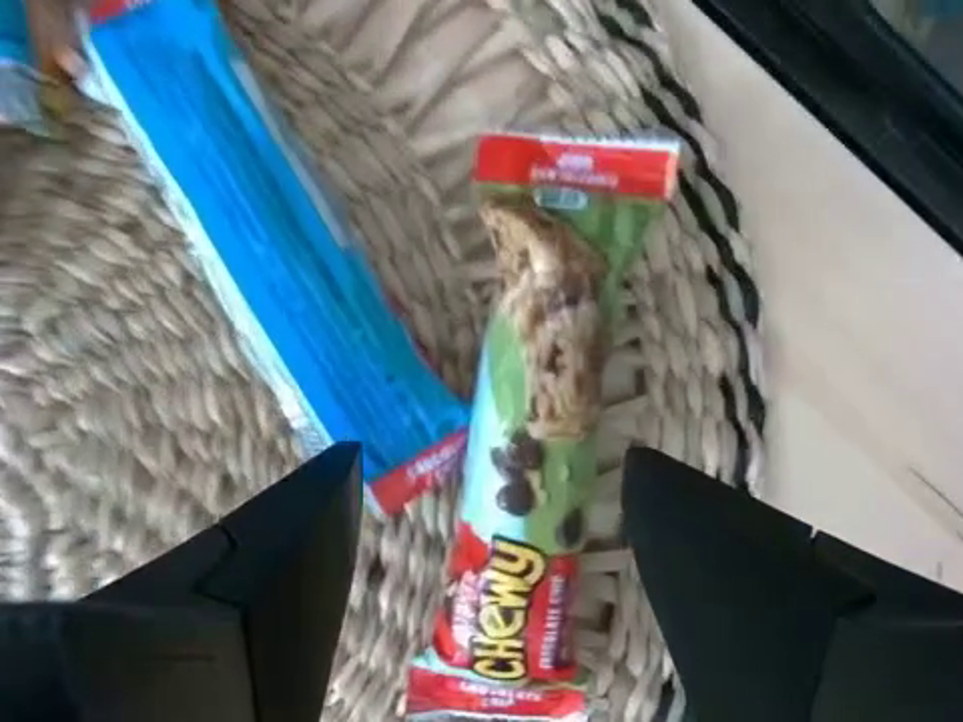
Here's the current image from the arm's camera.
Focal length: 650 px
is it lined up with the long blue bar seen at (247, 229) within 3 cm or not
No
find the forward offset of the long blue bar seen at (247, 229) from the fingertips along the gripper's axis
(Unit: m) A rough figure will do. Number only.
0.04
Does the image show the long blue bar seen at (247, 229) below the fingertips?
No
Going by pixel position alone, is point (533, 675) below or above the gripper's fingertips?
Below
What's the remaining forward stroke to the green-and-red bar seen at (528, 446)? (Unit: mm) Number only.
21
